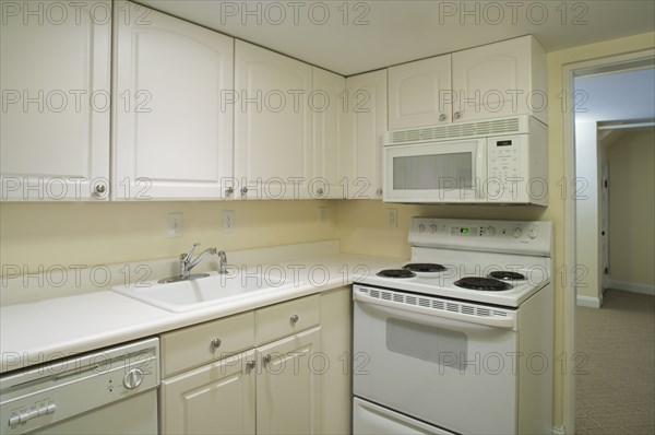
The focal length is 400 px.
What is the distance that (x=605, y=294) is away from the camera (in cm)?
522

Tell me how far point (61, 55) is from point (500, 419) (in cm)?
211

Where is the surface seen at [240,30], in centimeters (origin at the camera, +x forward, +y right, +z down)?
(187, -40, -87)

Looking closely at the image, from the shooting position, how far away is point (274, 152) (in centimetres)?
214

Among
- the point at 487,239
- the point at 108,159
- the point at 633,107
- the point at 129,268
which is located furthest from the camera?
the point at 633,107

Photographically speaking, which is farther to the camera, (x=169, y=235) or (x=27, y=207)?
(x=169, y=235)

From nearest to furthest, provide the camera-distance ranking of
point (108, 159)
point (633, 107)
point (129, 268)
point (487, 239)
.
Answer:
point (108, 159), point (129, 268), point (487, 239), point (633, 107)

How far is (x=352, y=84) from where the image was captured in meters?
2.58

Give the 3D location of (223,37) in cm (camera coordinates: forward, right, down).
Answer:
(188, -49, -84)

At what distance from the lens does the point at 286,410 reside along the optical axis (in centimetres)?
171

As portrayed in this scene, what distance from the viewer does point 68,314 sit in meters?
1.37

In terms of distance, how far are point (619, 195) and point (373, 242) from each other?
14.4ft

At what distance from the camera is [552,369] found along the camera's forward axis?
7.00 ft

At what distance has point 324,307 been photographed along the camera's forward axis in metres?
1.92

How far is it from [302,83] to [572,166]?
1522 millimetres

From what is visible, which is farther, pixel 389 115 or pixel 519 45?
pixel 389 115

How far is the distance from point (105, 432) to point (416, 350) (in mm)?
1244

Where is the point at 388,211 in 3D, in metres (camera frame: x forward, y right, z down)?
(2.73, 0.41, -0.04)

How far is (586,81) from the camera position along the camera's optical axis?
115 inches

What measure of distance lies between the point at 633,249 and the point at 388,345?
5.03 meters

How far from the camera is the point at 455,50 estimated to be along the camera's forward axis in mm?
2123

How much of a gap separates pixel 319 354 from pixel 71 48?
5.16 feet

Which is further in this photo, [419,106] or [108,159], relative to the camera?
[419,106]
